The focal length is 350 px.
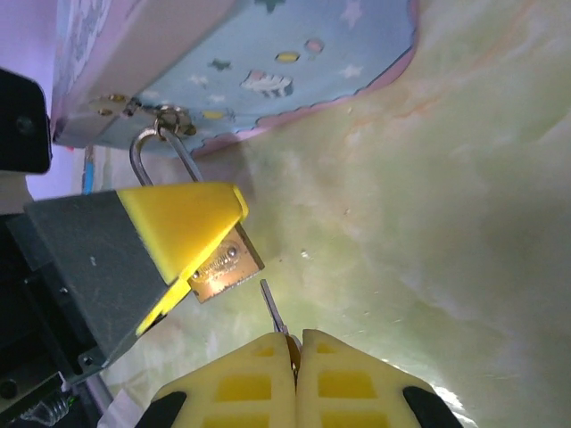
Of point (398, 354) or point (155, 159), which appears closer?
point (398, 354)

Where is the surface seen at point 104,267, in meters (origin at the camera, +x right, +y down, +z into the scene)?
(-0.060, 0.017, 0.113)

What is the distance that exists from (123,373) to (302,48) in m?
0.322

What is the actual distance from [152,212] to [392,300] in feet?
0.265

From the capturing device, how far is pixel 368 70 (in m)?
0.104

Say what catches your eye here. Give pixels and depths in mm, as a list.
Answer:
- blue rectangular cartoon-print tin [294, 53]: 90 mm
- tiny brass-gold padlock [227, 269]: 134 mm

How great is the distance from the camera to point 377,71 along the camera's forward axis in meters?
0.105

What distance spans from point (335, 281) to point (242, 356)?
0.177ft

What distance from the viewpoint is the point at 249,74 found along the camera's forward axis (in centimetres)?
10.1

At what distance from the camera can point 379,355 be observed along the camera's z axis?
0.108 m

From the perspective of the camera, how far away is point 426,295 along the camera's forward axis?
9.7 centimetres

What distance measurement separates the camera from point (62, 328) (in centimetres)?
12.4

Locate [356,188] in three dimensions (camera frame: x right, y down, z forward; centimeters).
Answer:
(2.3, -0.9, 11.8)

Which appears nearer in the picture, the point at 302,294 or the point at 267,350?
the point at 267,350

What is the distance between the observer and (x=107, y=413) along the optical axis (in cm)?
32.8

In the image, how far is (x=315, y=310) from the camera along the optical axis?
0.130 meters

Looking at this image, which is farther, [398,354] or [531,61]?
[398,354]

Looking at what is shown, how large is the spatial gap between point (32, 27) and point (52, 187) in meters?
0.284
